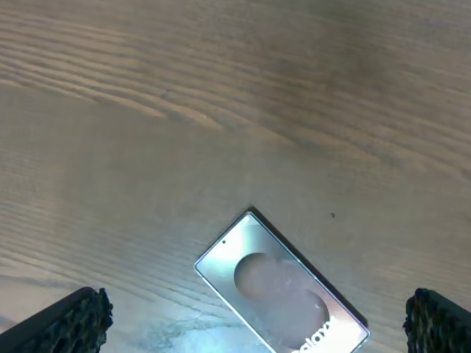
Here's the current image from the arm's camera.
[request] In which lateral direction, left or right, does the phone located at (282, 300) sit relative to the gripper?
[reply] right
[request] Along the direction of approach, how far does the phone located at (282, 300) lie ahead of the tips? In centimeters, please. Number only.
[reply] 19.2
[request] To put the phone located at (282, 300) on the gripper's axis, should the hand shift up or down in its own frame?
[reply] down
